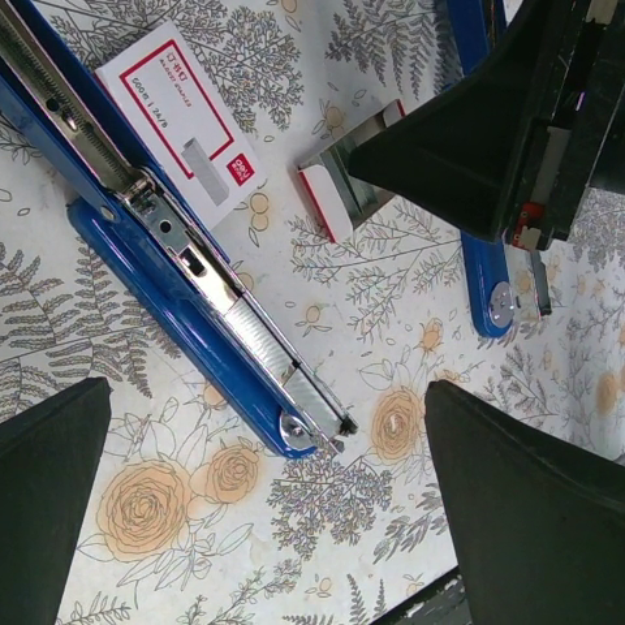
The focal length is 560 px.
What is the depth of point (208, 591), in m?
0.243
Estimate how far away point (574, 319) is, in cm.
42.1
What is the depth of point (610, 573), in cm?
6.8
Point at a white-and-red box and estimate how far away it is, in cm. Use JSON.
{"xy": [160, 85], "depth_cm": 19.9}
